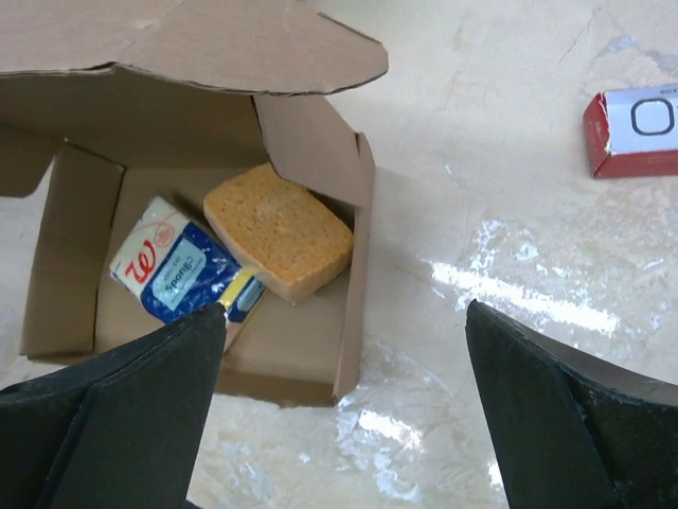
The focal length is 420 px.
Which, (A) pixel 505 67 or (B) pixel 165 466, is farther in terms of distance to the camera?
(A) pixel 505 67

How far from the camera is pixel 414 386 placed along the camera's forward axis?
12.33 inches

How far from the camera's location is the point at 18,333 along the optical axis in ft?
1.332

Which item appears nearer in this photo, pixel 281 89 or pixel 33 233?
pixel 281 89

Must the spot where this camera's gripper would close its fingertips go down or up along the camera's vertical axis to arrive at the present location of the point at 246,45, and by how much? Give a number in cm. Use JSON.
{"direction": "up", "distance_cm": 7.2}

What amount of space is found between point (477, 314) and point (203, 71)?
10.7cm

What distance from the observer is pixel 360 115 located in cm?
35.8

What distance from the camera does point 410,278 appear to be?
327 mm

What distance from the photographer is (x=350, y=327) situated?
284 millimetres

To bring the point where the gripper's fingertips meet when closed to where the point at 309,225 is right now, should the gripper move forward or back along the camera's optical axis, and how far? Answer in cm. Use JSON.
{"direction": "forward", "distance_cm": 16.1}

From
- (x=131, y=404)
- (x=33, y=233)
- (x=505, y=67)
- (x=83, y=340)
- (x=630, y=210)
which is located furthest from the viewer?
(x=33, y=233)

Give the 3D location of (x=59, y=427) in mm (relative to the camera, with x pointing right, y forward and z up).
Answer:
(-45, 64, -26)

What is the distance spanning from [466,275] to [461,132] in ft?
0.382

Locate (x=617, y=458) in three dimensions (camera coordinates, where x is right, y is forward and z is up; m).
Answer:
(0.043, 0.066, -0.032)

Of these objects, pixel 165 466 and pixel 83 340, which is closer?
pixel 165 466

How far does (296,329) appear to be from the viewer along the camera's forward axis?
34.1 cm

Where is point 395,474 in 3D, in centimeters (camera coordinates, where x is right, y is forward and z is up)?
(3.6, 30.6, -15.8)

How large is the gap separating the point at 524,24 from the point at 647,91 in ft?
0.388

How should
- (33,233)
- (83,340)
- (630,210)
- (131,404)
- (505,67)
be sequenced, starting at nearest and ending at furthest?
(131,404) < (630,210) < (505,67) < (83,340) < (33,233)

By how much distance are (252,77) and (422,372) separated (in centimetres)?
26.1

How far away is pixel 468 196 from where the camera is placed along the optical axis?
1.071 feet

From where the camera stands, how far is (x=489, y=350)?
125 mm

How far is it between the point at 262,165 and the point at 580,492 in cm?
30.0

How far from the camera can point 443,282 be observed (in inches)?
12.62

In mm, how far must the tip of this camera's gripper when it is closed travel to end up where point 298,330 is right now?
199

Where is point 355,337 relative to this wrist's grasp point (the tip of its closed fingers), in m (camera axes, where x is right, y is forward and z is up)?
(0.007, 0.153, -0.038)

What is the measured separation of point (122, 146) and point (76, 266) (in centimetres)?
11.6
